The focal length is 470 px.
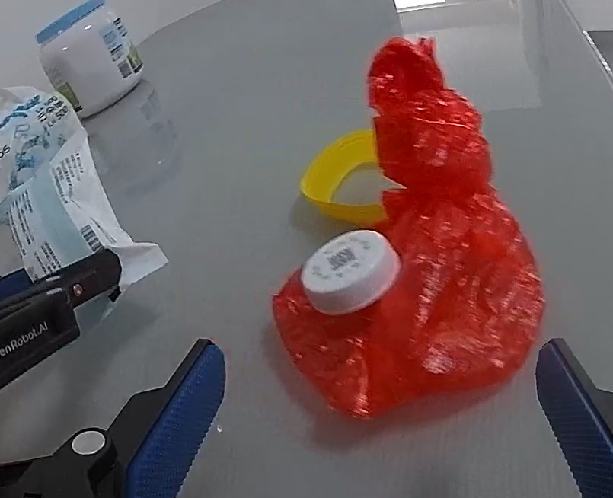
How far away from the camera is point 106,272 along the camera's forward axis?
0.690 feet

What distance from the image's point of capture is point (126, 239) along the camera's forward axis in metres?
0.233

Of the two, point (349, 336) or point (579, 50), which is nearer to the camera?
point (349, 336)

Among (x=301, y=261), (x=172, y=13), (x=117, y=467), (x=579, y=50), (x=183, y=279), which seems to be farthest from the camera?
(x=172, y=13)

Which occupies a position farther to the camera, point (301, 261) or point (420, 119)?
point (301, 261)

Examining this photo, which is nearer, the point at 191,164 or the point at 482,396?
the point at 482,396

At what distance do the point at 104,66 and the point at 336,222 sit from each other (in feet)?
1.682

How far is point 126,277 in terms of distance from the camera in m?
0.225

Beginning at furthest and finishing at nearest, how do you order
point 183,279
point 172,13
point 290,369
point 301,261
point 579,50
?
1. point 172,13
2. point 579,50
3. point 183,279
4. point 301,261
5. point 290,369

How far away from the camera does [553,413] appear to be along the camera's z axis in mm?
95

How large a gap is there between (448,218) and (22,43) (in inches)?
32.21

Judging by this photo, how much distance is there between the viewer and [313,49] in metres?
0.504

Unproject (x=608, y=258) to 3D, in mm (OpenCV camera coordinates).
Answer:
(138, 5, 184)

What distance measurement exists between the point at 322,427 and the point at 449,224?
0.097 meters

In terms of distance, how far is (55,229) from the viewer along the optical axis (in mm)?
219

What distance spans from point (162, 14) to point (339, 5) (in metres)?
0.646

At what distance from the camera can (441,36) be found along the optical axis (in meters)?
0.425

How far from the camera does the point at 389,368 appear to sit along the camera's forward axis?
6.41 inches

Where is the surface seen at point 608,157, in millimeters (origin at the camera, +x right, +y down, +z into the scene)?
(174, -54, 229)

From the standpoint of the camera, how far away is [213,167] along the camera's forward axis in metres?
0.372

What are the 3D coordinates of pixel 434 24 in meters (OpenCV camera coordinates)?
(0.133, -0.245, 0.455)

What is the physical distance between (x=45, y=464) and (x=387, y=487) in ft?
0.405

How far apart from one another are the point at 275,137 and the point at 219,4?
77.3cm
